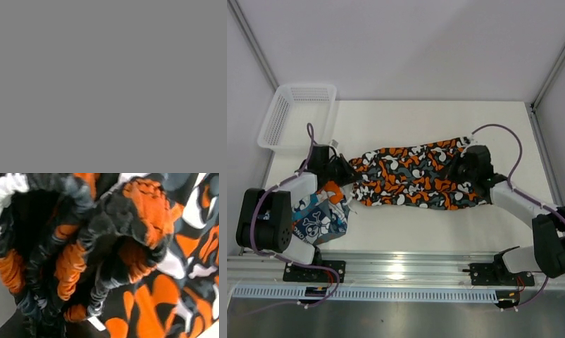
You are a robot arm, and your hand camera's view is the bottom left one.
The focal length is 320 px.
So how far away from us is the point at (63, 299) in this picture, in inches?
The point at (63, 299) appears at a camera distance of 3.8 in.

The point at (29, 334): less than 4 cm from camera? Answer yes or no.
no

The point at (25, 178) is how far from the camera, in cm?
The distance between the lens and the point at (25, 178) is 7.7 cm.

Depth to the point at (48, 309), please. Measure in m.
Relative to the camera, the point at (48, 309) sits at a depth of 0.100 m.

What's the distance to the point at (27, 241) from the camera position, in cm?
In this image, the depth of the point at (27, 241) is roughly 9.6 cm.

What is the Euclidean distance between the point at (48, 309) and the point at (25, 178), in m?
Straight-line distance, the point at (48, 309) to the point at (25, 178): 0.042 m.

